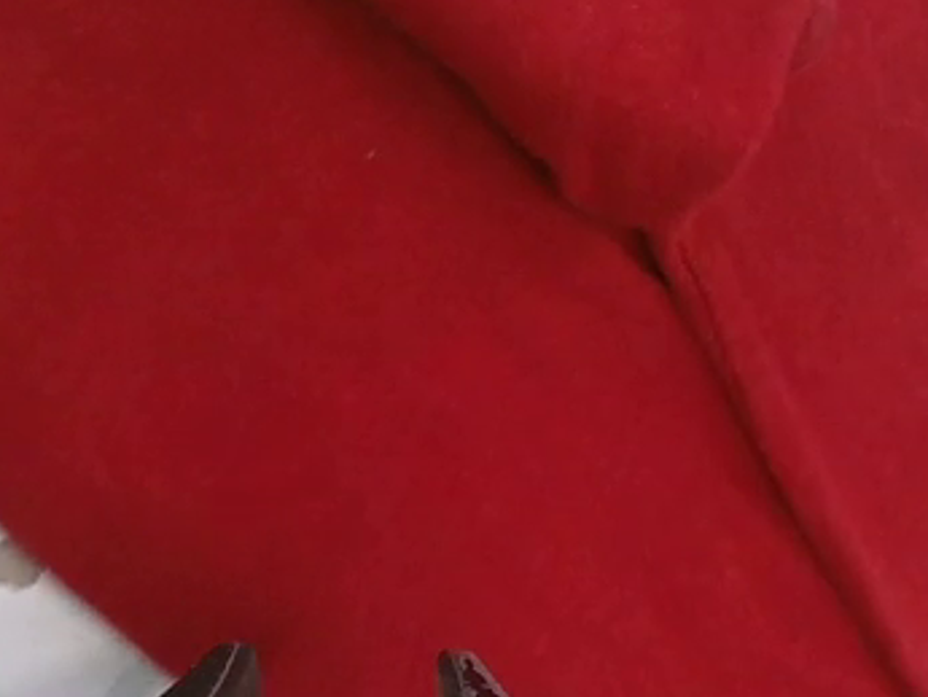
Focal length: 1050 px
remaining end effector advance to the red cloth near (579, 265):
3 inches
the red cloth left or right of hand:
right
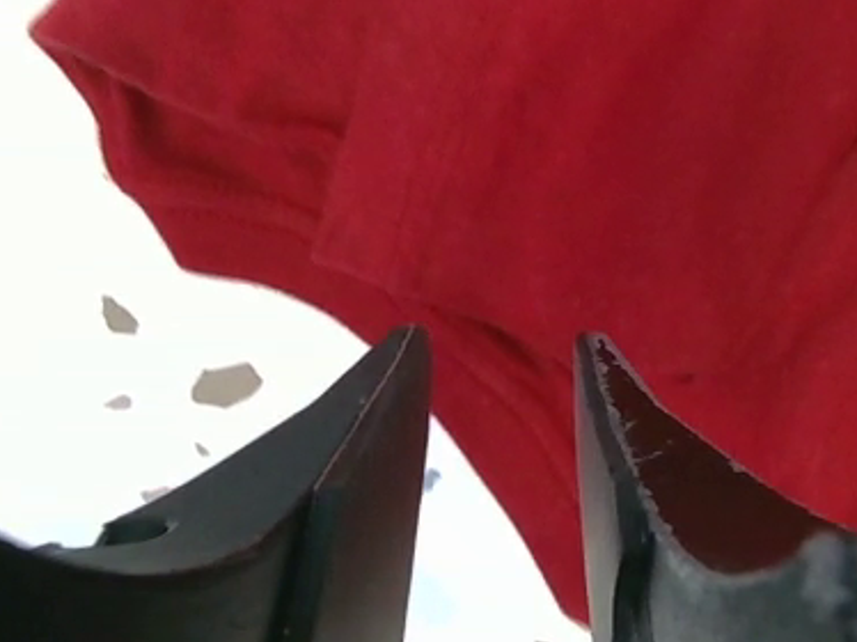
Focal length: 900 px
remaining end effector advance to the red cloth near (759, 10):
3 inches
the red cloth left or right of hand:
right
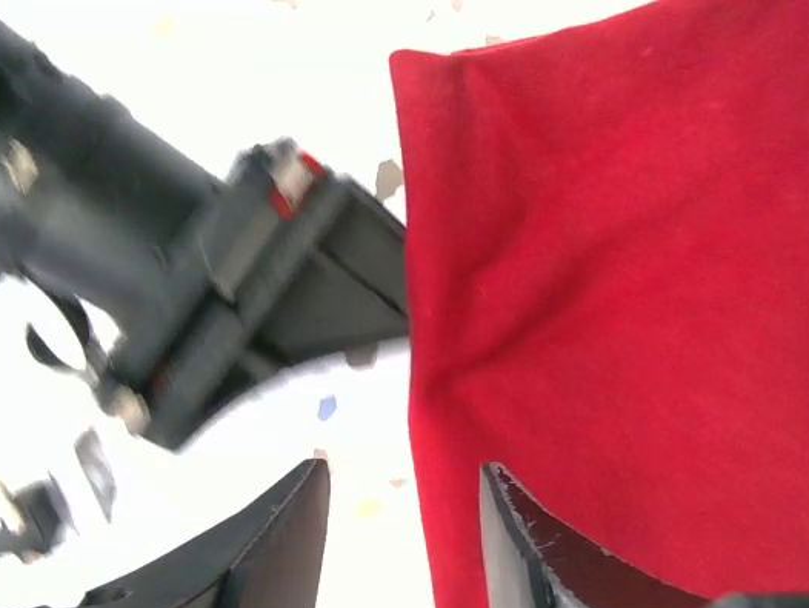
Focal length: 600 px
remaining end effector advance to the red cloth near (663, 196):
4 inches
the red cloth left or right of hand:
right
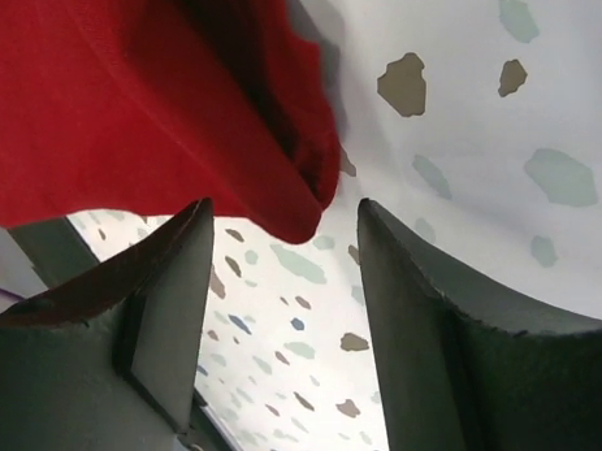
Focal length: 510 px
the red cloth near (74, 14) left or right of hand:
left
